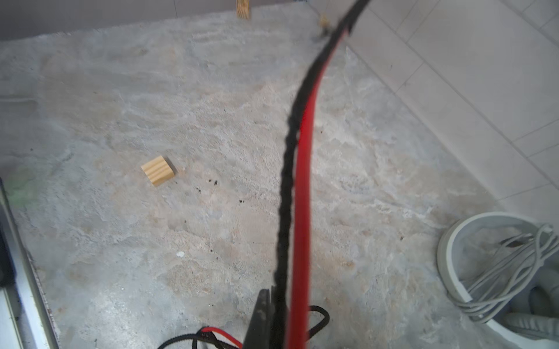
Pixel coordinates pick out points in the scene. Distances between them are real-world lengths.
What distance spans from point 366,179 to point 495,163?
1.072ft

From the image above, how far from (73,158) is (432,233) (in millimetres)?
580

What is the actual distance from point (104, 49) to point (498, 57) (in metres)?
0.719

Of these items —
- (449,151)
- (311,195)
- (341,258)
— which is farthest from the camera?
(449,151)

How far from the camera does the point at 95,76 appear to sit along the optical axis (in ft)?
1.054

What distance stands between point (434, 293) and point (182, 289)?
1.239ft

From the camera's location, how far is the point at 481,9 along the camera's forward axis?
36.4cm

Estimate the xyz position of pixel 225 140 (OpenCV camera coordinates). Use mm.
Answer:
(-74, -75, 331)

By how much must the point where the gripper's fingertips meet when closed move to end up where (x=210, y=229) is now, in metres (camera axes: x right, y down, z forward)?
(-0.079, 0.003, 0.176)

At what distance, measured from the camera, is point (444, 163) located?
1.436ft

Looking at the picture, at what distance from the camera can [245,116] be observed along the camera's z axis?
14.15 inches

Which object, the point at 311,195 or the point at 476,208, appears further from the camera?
the point at 476,208

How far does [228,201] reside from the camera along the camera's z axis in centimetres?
29.1

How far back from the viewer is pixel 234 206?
0.290 meters

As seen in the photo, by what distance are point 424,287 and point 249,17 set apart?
63.5 centimetres

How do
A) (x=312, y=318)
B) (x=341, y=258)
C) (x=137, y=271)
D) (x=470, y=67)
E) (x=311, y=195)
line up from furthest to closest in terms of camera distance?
(x=470, y=67)
(x=311, y=195)
(x=341, y=258)
(x=312, y=318)
(x=137, y=271)

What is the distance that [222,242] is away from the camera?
10.53 inches

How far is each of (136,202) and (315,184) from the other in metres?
0.268

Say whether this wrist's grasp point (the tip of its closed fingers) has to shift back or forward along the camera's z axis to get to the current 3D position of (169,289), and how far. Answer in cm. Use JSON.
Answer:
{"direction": "forward", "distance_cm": 14.0}

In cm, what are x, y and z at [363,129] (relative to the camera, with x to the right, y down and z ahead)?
(20.2, -11.7, 42.0)

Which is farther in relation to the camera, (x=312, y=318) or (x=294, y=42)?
(x=294, y=42)

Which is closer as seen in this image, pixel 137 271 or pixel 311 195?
pixel 137 271

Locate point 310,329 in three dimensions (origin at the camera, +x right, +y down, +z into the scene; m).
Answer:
(0.053, 0.169, 0.250)

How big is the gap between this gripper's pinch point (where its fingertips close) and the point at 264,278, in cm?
17.9

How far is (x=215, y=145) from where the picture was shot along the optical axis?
0.322 metres

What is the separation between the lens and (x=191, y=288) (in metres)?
0.239

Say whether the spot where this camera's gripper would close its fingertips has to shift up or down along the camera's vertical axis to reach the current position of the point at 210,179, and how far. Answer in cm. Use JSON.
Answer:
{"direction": "up", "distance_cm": 6.1}
